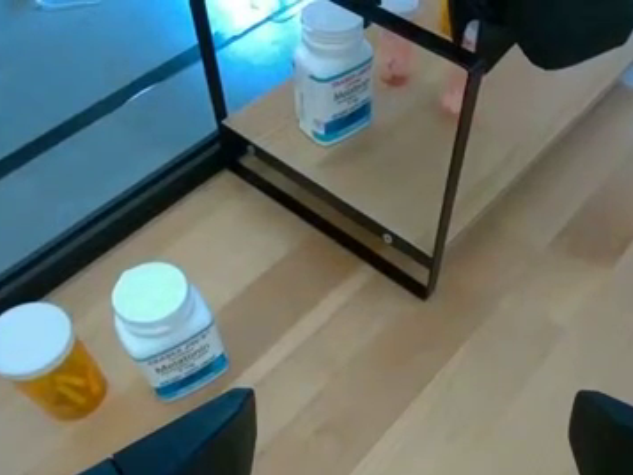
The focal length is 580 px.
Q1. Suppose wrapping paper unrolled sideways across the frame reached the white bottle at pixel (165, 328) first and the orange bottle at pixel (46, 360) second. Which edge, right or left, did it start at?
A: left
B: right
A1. B: right

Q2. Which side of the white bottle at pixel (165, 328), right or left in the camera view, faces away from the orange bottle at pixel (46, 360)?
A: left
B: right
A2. B: right

